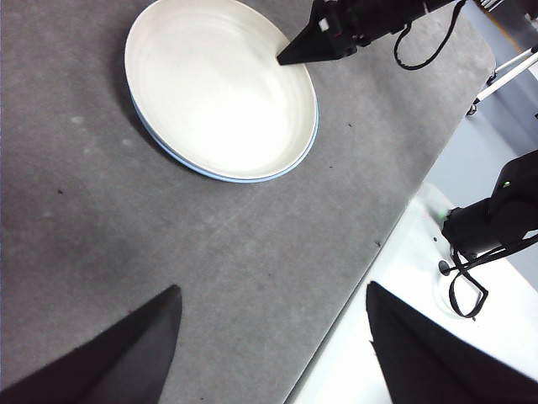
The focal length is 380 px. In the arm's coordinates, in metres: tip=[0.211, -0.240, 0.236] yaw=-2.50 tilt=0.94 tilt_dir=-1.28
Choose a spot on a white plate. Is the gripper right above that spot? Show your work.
White plate: at (219, 84)
Spot straight below the gripper: (161, 364)
Error right in the image ≈ 0.021 m
Error up in the image ≈ 0.282 m
Image right, in the arm's axes = (cos(yaw), sin(yaw)) = (cos(-2.50), sin(-2.50)) = (-0.801, -0.598)
Image up, in the arm's axes = (-sin(yaw), cos(yaw)) = (0.598, -0.801)
Move = error right * image right + error up * image up = 0.021 * (-0.801, -0.598) + 0.282 * (0.598, -0.801) = (0.152, -0.238) m
New position = tip + move = (0.211, -0.240) + (0.152, -0.238) = (0.363, -0.478) m
Length of the move = sqrt(0.152^2 + (-0.238)^2) = 0.282 m
Lined up (within 0.02 m)? 0.282 >= 0.02, so no
